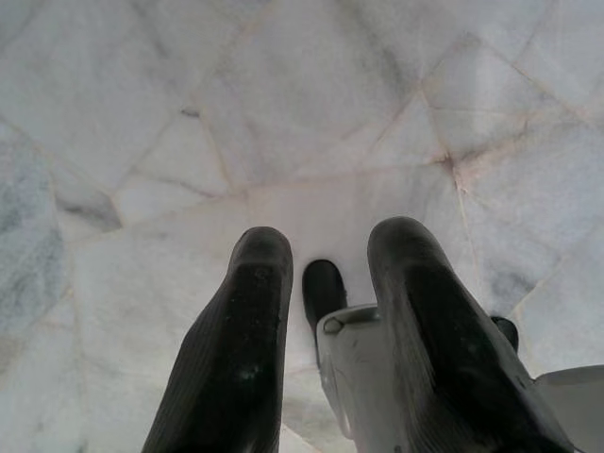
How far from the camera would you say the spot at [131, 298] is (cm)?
Close to 66.1 cm.
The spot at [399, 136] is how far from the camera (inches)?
It's 26.5 in away.
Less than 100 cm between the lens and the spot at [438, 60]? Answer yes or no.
Yes
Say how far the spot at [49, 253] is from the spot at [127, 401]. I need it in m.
Close to 0.291 m.
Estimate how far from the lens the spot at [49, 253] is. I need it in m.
It's about 0.665 m away.
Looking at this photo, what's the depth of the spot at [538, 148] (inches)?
The spot at [538, 148] sits about 26.8 in away.
